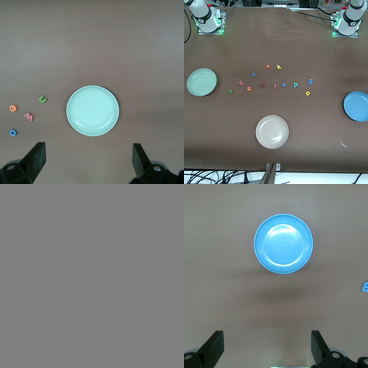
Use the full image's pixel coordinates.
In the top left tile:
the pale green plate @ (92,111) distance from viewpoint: 58.0cm
